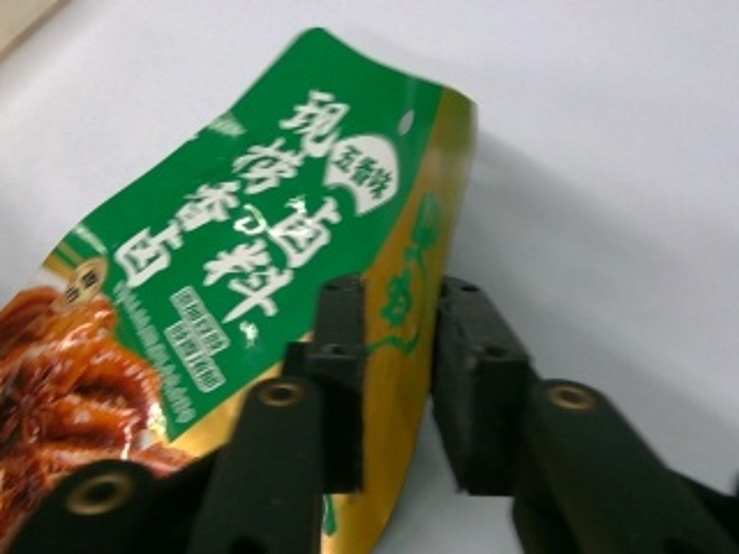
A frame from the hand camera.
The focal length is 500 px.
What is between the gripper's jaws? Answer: the edge of a green and gold packet
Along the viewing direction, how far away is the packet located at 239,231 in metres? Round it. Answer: around 0.17 m
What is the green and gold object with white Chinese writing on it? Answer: a seasoning packet
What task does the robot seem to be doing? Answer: picking up a food packet
